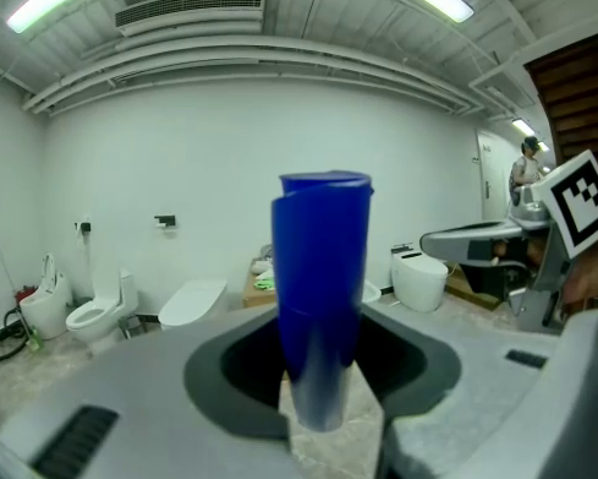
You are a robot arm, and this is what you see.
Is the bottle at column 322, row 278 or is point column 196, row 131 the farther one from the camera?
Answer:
point column 196, row 131
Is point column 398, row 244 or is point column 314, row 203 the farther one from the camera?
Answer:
point column 398, row 244
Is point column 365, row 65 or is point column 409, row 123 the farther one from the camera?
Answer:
point column 409, row 123
